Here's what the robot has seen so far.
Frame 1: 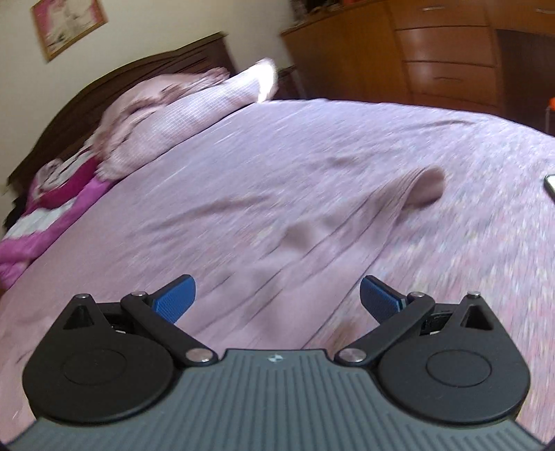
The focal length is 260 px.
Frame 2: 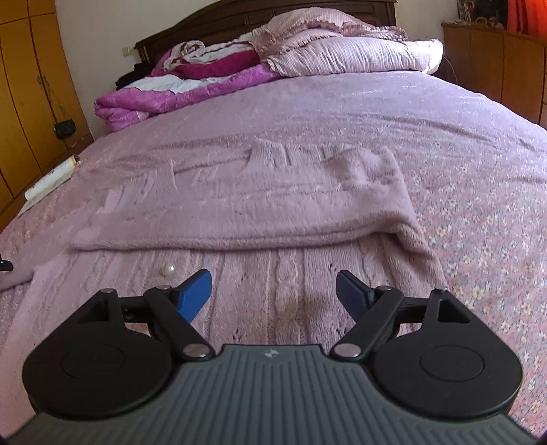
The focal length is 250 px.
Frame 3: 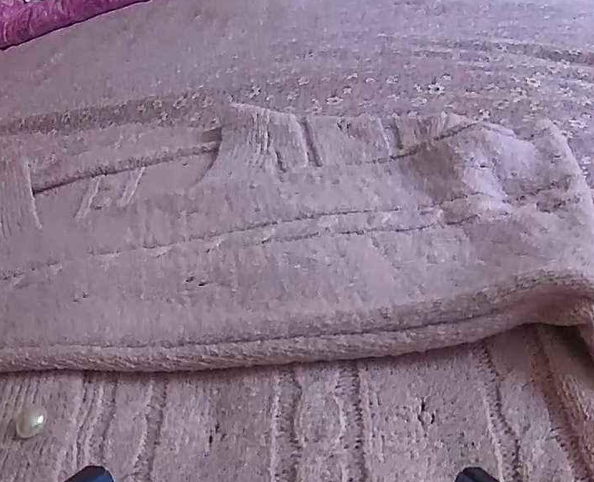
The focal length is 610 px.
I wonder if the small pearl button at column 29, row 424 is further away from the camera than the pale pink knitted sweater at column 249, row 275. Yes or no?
No
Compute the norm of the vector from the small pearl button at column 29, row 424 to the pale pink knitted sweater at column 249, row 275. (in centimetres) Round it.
10 cm or so.
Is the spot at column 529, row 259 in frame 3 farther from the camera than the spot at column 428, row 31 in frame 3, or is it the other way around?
I think the spot at column 428, row 31 in frame 3.
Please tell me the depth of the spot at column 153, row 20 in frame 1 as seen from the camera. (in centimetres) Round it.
Depth: 137 cm.
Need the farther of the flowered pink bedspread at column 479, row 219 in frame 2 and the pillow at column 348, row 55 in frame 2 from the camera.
The pillow lies farther out.
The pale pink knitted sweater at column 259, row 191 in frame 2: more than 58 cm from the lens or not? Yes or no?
No
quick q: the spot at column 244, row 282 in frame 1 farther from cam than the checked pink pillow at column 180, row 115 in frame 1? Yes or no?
No
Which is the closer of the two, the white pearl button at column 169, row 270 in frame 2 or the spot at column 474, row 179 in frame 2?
It's the white pearl button at column 169, row 270 in frame 2.
